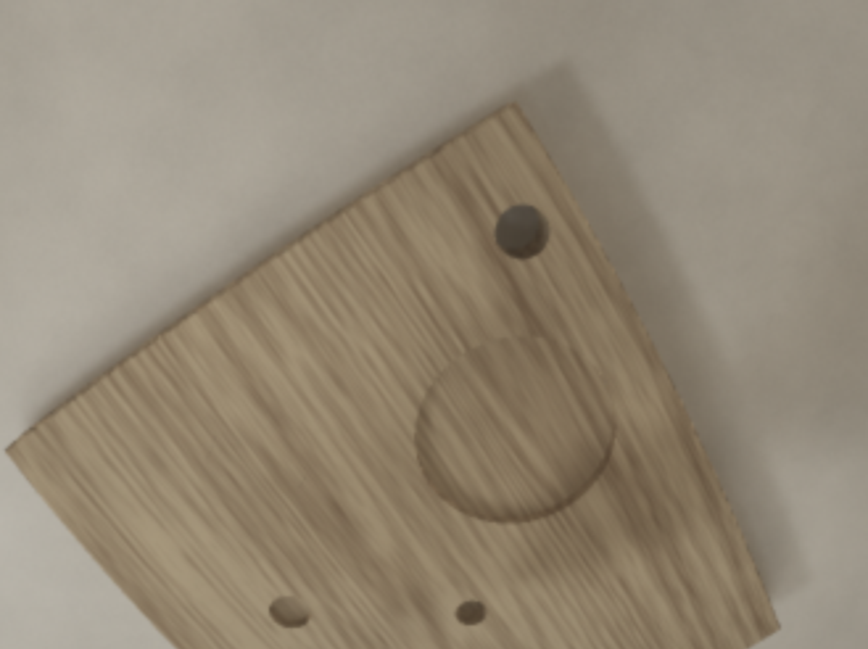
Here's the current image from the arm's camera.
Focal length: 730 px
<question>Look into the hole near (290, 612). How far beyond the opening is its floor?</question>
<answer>Around 0.003 m</answer>
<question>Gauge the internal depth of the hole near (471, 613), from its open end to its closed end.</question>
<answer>Around 0.005 m</answer>
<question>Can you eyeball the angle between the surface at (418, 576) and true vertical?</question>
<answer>Around 90 degrees</answer>
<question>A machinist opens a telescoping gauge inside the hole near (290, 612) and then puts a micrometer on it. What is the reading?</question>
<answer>Around 0.010 m</answer>
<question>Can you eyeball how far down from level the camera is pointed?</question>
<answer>Around 74 degrees</answer>
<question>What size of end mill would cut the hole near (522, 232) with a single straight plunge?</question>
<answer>Around 0.010 m</answer>
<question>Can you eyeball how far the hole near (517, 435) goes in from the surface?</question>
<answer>Around 0.003 m</answer>
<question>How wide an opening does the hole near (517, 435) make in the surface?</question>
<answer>Around 0.042 m</answer>
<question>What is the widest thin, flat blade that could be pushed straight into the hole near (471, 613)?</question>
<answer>Around 0.007 m</answer>
